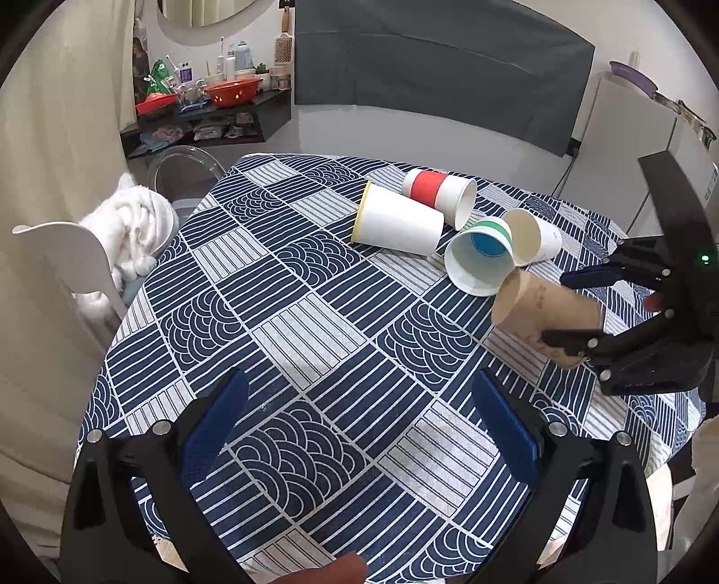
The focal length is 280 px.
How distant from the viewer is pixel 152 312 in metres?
0.226

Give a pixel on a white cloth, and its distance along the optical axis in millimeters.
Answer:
[130,229], 545 millimeters

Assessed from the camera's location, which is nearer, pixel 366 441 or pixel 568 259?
pixel 366 441

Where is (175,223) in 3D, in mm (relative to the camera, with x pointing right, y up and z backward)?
(-537, 205, -668)

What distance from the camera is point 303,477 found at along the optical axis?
15.6 cm

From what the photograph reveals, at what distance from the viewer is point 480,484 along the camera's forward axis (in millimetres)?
156

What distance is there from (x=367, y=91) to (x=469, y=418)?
3.393 feet

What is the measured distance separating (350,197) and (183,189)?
3.315 ft

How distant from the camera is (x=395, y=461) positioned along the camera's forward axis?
0.170 metres

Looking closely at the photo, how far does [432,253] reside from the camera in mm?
292

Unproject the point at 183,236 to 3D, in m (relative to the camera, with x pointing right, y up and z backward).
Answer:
(-0.225, 0.072, -0.300)

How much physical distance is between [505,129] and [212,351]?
1.179 metres

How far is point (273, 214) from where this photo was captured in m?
0.343

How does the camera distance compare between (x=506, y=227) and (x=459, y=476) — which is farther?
(x=506, y=227)

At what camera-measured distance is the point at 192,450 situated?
61 mm

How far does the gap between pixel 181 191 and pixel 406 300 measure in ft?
3.844

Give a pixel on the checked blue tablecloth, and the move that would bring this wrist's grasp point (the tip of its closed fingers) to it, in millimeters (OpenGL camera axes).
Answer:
(287,314), offset (-64, 15, -114)

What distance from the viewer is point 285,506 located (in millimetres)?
140

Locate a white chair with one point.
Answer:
[63, 269]

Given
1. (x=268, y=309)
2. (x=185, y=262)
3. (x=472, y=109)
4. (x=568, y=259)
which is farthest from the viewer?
(x=472, y=109)
